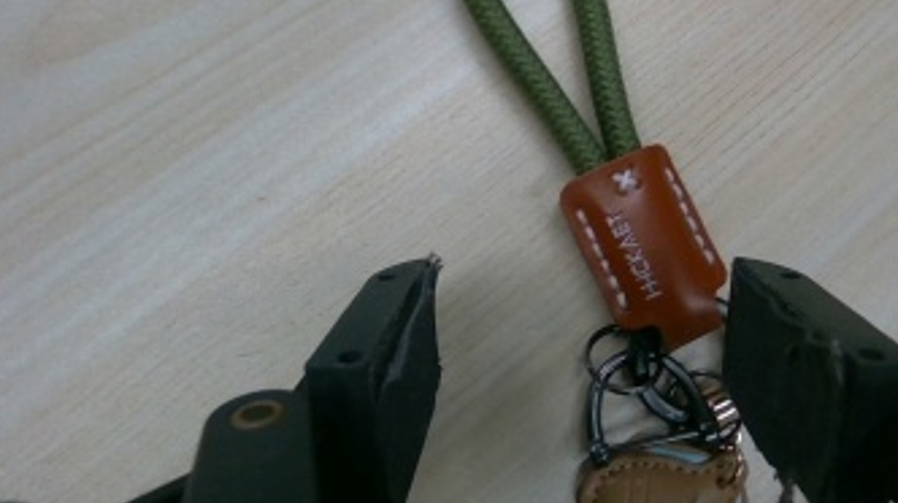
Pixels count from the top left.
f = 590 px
Question: Is the 0.01 m finger gap too small to fit the orange tag?
Answer: yes

Question: If the orange tag is your reference, is the tan leather charm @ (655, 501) up or down in this image?
Answer: down

Question: Would the orange tag need to be nudged right or left to be horizontally centred in the image?
Answer: left

Question: Say right or left: which way should the tan leather charm move to be centred horizontally in this photo?
Answer: left

